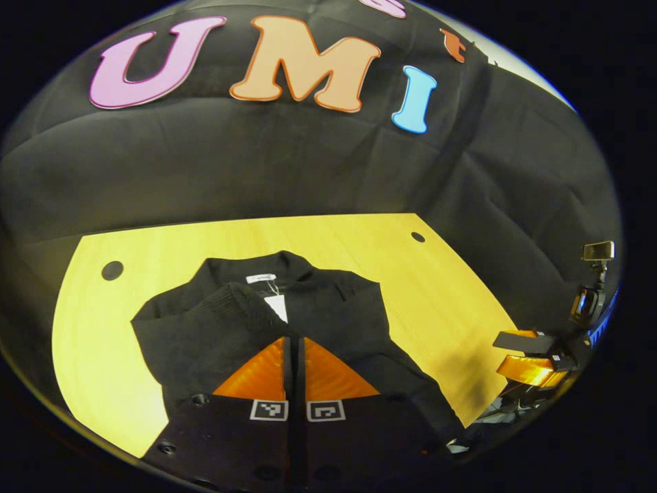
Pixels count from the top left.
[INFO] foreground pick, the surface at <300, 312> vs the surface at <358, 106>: the surface at <300, 312>
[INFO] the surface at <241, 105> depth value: 32.7 cm
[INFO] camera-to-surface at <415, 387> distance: 25.5 cm
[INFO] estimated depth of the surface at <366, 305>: 34.4 cm
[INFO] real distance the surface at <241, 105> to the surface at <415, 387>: 66.4 cm
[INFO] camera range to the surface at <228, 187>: 45.4 cm
